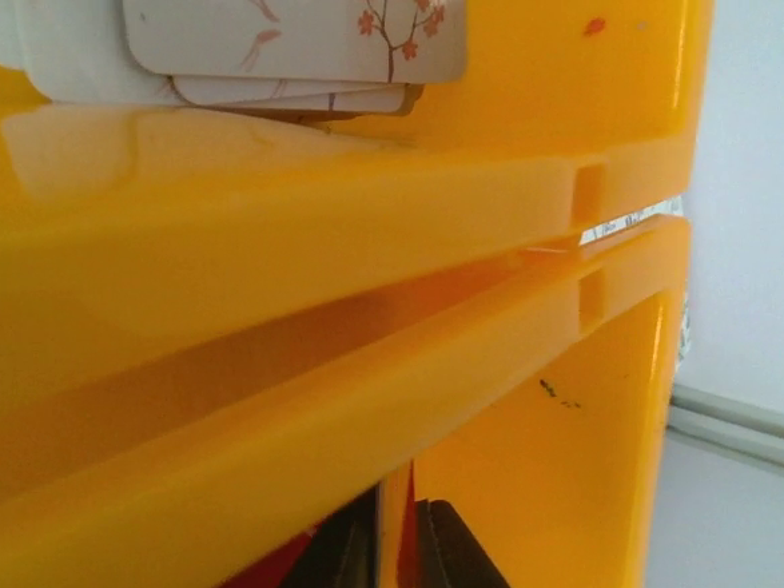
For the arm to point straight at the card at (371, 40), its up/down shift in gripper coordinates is 7.3 centimeters up.
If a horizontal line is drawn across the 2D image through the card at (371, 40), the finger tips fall below it.
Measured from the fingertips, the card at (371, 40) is 7.7 centimeters away.
